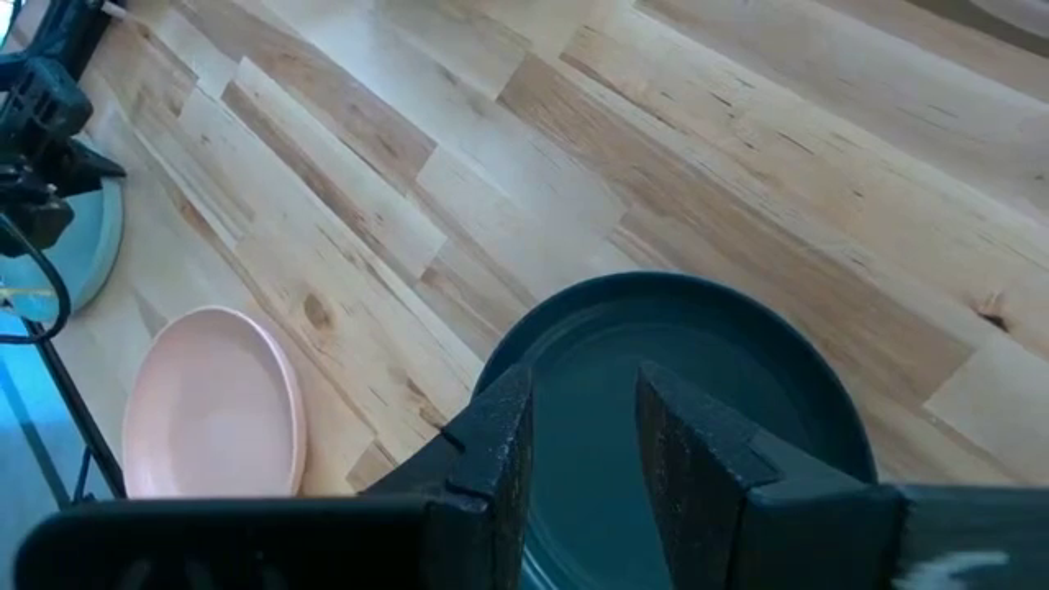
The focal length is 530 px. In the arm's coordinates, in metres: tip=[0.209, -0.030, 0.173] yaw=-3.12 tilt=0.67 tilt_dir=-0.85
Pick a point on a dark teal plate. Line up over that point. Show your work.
Dark teal plate: pixel (676, 320)
Where the gripper would land: (716, 375)
Offset right in the image ≈ -0.018 m
Offset up in the image ≈ 0.028 m
Image right, in the arm's axes = (cos(yaw), sin(yaw)) = (cos(-3.12), sin(-3.12)) = (-1.000, -0.022)
Image up, in the arm's axes = (-sin(yaw), cos(yaw)) = (0.022, -1.000)
Move = offset right × image right + offset up × image up = -0.018 × (-1.000, -0.022) + 0.028 × (0.022, -1.000) = (0.019, -0.028) m
New position = tip + move = (0.209, -0.030) + (0.019, -0.028) = (0.228, -0.058) m
Length of the move = √(0.019² + (-0.028)²) = 0.034 m
Lined up already (within 0.02 m)? 0.034 ≥ 0.02, so no
